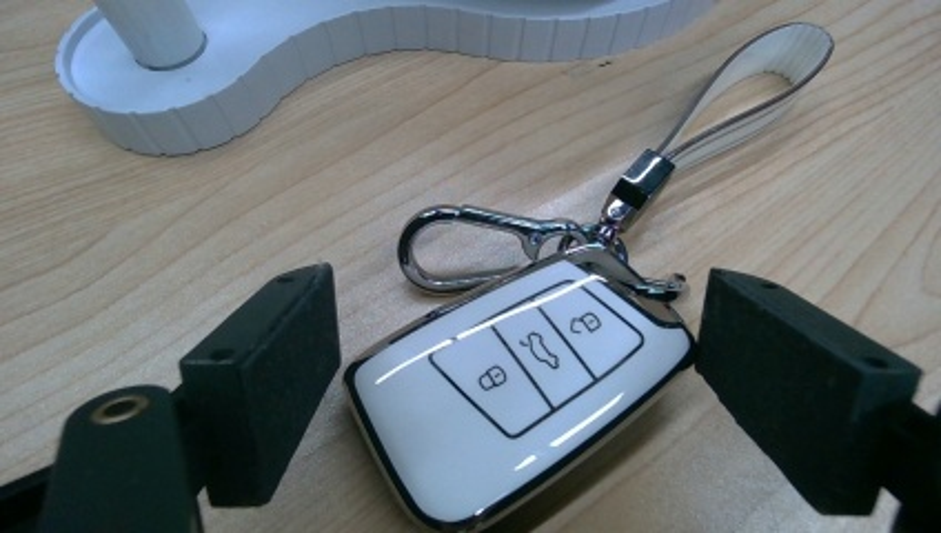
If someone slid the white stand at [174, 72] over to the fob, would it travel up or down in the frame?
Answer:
Down
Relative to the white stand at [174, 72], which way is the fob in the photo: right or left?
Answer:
Right
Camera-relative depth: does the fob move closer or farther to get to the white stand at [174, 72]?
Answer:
Farther
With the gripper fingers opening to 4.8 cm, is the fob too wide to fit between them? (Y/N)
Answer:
N
